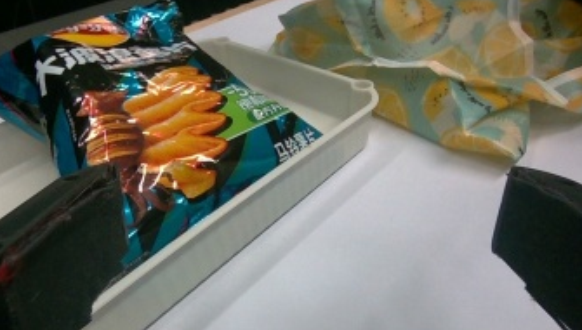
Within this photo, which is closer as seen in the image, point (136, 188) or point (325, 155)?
point (136, 188)

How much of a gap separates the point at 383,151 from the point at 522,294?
0.418ft

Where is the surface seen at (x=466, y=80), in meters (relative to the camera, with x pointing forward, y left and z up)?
(0.260, -0.118, 0.057)

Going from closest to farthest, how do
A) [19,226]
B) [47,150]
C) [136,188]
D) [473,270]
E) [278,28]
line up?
[19,226] < [136,188] < [473,270] < [47,150] < [278,28]

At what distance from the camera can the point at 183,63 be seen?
0.238 m

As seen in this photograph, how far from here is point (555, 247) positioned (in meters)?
0.074

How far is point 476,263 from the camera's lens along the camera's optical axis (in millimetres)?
203

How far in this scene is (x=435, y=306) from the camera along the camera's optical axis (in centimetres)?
18.5

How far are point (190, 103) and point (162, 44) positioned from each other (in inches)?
2.45

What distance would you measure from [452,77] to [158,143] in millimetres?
197

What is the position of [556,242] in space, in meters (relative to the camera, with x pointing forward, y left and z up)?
(0.073, -0.050, -0.015)

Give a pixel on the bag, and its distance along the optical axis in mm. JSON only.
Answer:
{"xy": [141, 122], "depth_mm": 198}

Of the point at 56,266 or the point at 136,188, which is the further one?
the point at 136,188

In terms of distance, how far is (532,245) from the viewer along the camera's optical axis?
0.260ft

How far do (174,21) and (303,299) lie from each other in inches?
8.21

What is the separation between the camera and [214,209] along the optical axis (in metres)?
0.199

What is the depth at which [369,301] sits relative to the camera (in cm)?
18.9

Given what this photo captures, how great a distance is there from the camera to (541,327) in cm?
17.4
